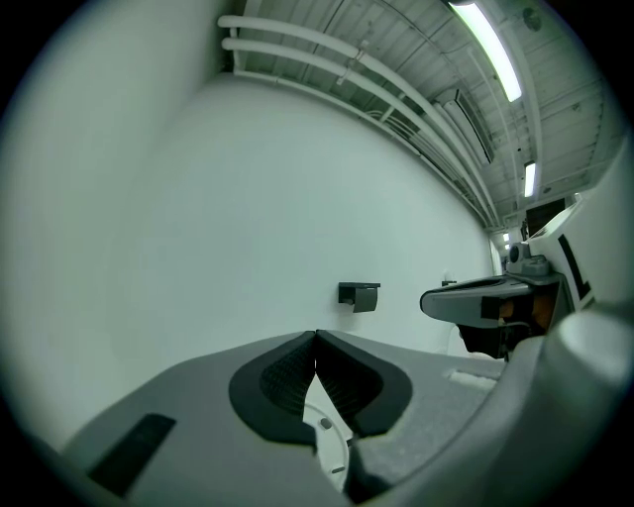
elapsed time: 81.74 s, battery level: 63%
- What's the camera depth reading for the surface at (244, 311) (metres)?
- 0.546 metres.
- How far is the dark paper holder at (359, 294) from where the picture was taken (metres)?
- 0.650 metres.
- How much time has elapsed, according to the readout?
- The elapsed time is 81.74 s.
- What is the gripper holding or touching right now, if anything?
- Nothing that I can see.
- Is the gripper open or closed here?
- It looks closed, with the tips of its black fingers together.
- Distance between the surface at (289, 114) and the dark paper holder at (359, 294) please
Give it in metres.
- 1.257 metres.
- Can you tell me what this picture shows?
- It's a fisheye view from a grey gripper with black fingers, facing a plain white wall with a dark holder mounted on it, with pipes and lights along the ceiling and another grey and black device off to the right.
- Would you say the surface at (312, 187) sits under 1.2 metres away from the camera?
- Yep.
